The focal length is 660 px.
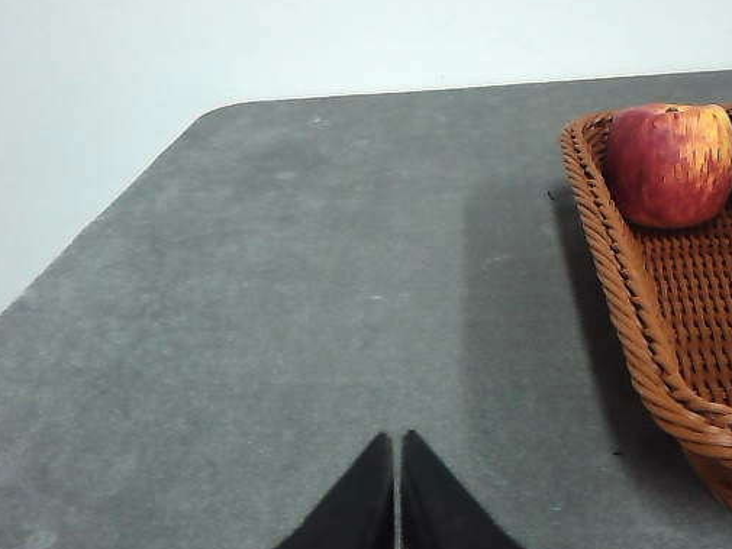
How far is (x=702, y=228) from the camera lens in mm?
379

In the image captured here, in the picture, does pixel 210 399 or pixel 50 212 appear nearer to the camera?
pixel 210 399

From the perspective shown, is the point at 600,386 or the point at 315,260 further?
the point at 315,260

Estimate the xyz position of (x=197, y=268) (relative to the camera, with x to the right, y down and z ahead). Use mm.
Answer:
(-109, -4, 433)

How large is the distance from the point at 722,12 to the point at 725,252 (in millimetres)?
411

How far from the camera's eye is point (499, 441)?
27.5 centimetres

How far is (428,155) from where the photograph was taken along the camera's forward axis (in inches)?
22.08

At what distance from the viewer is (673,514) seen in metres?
0.234

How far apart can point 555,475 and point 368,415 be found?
3.40 inches

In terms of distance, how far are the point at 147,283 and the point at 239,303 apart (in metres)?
0.073

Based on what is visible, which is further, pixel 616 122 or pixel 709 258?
pixel 616 122

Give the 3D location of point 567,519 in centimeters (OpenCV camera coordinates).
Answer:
(7.4, 9.1, 23.8)

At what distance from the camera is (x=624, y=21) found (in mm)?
659

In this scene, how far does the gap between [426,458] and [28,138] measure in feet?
2.671

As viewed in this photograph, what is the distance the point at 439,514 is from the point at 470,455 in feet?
0.620

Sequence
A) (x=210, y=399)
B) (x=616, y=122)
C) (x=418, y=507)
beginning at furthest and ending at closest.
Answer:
(x=616, y=122)
(x=210, y=399)
(x=418, y=507)

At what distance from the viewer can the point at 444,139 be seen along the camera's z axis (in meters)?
0.594

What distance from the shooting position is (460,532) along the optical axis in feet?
0.276

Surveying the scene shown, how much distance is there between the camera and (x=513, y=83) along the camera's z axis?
70.3 cm

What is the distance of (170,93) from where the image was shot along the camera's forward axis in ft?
2.447

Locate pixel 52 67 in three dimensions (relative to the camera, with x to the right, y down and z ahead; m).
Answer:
(-0.341, -0.226, 0.748)

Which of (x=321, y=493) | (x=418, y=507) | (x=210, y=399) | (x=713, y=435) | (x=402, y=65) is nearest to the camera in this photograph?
(x=418, y=507)

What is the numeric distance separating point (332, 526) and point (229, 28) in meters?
0.696
